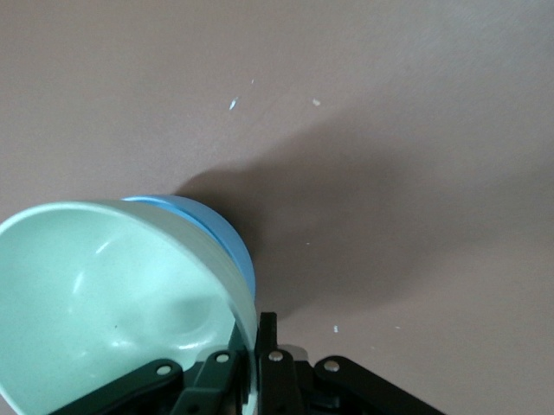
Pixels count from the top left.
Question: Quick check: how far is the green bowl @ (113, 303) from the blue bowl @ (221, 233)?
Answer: About 3 inches.

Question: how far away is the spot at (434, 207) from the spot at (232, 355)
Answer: About 6 inches.

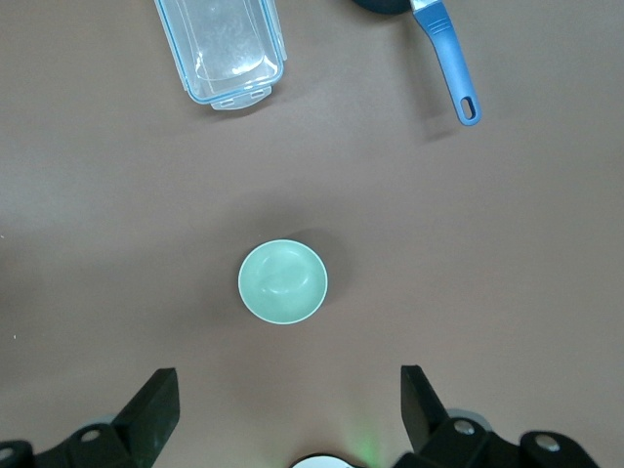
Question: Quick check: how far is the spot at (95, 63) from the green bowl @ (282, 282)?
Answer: About 17 inches.

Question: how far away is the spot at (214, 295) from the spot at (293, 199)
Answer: About 8 inches.

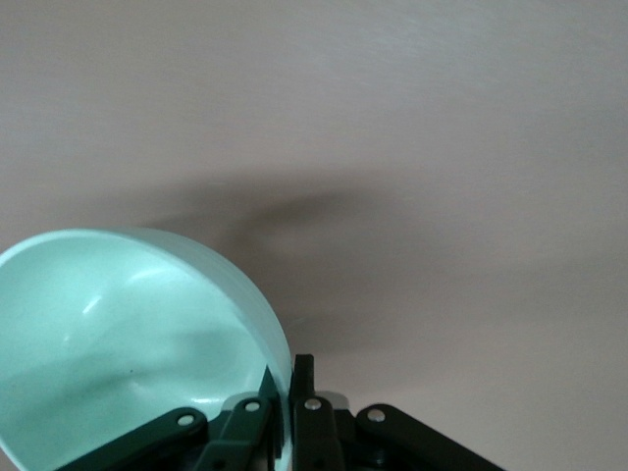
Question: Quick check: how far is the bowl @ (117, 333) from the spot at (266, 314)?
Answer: About 3 inches.

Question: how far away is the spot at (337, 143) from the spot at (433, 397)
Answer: About 6 inches.

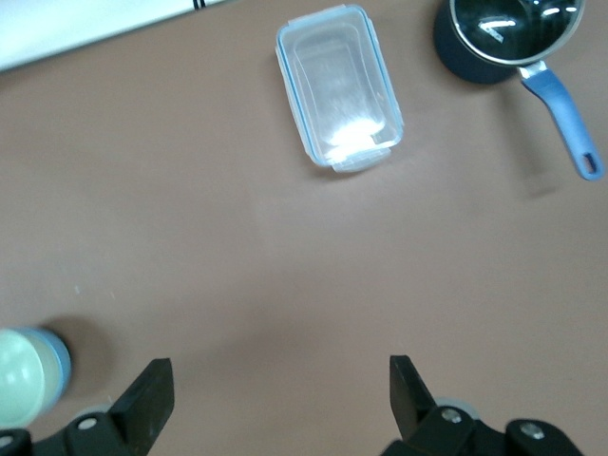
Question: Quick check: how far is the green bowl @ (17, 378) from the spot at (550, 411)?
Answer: About 31 inches.

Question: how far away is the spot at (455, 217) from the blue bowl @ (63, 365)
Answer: About 25 inches.

